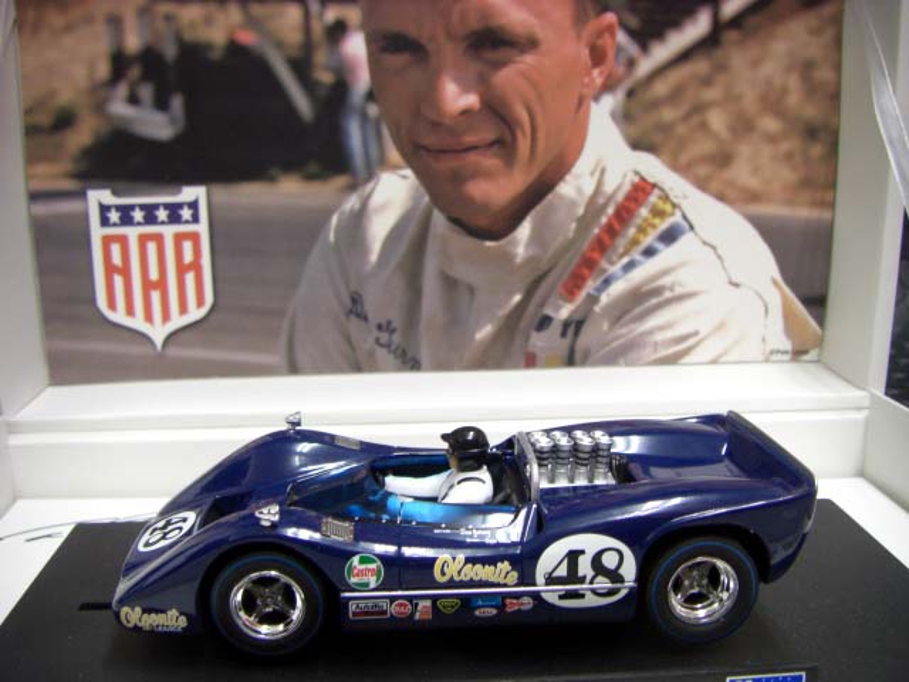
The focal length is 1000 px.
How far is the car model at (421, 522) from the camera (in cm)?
19.9
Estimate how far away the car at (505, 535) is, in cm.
19.9
